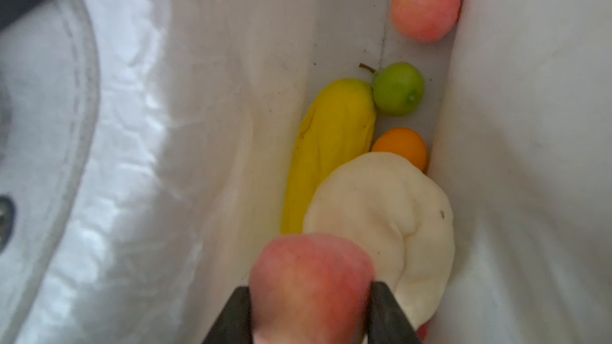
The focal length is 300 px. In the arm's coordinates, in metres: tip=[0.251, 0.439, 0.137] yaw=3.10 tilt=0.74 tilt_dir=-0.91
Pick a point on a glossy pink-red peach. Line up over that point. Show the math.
Glossy pink-red peach: pixel (310, 323)
Spot straight below the gripper: (308, 300)
Offset right in the picture ≈ 0.009 m
Offset up in the picture ≈ 0.002 m
Picture right, in the arm's axes = (cos(yaw), sin(yaw)) = (cos(3.10), sin(3.10)) = (-0.999, 0.042)
Picture up, in the arm's axes = (-sin(yaw), cos(yaw)) = (-0.042, -0.999)
Move = offset right × picture right + offset up × picture up = 0.009 × (-0.999, 0.042) + 0.002 × (-0.042, -0.999) = (-0.009, -0.002) m
Target = tip + move = (0.251, 0.439) + (-0.009, -0.002) = (0.242, 0.437) m
Length of the move = √((-0.009)² + (-0.002)²) = 0.009 m
Lined up already (within 0.02 m)? 0.009 < 0.02, so yes
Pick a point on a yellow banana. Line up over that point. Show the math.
Yellow banana: pixel (328, 149)
Spot straight below the gripper: (308, 300)
Offset right in the picture ≈ -0.031 m (measured in the arm's xy plane; from this camera angle, the point appears right of the landing spot)
Offset up in the picture ≈ 0.045 m
Picture right, in the arm's axes = (cos(yaw), sin(yaw)) = (cos(3.10), sin(3.10)) = (-0.999, 0.042)
Picture up, in the arm's axes = (-sin(yaw), cos(yaw)) = (-0.042, -0.999)
Move = offset right × picture right + offset up × picture up = -0.031 × (-0.999, 0.042) + 0.045 × (-0.042, -0.999) = (0.029, -0.046) m
Target = tip + move = (0.251, 0.439) + (0.029, -0.046) = (0.280, 0.393) m
Length of the move = √(0.029² + (-0.046)²) = 0.054 m
Lined up already (within 0.02 m)? 0.054 ≥ 0.02, so no
